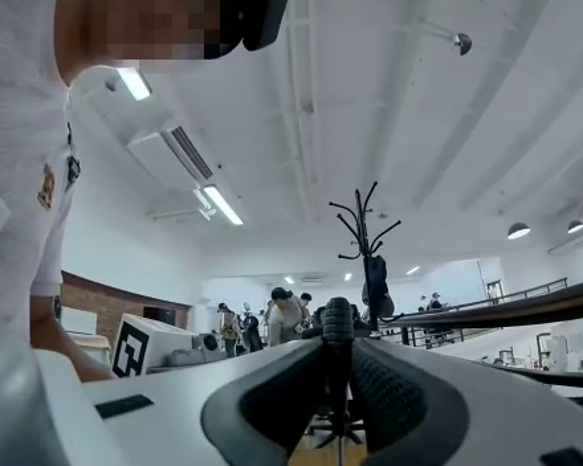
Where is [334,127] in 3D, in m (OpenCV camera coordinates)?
(0.584, -1.564, 2.717)

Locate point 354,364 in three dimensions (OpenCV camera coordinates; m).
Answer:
(0.031, 0.071, 0.091)

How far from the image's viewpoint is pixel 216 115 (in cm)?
259.6

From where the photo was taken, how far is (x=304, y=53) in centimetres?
190.4

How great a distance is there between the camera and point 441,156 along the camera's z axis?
2.755 metres

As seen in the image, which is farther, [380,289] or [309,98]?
[309,98]

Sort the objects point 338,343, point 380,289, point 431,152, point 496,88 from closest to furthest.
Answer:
point 338,343, point 380,289, point 496,88, point 431,152

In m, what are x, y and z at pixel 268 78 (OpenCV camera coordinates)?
(-0.358, -1.876, 2.157)

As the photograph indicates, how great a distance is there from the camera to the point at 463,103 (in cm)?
191.3

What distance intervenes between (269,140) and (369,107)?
151.2 cm

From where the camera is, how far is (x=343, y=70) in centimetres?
205.1

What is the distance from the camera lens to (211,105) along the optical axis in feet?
8.082

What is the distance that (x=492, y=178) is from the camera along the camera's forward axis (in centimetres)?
265.0

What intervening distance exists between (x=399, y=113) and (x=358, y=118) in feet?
1.945

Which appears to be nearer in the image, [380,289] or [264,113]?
[380,289]

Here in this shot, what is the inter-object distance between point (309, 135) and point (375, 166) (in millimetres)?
1294

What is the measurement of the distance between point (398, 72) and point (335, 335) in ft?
9.979

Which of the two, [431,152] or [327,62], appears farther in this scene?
[431,152]

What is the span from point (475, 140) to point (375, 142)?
174.4cm

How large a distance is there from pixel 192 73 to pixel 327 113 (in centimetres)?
185.1

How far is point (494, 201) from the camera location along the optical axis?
306.4 centimetres

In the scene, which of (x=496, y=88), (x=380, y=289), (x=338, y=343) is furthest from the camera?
(x=496, y=88)

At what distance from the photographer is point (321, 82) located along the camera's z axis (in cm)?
221.6
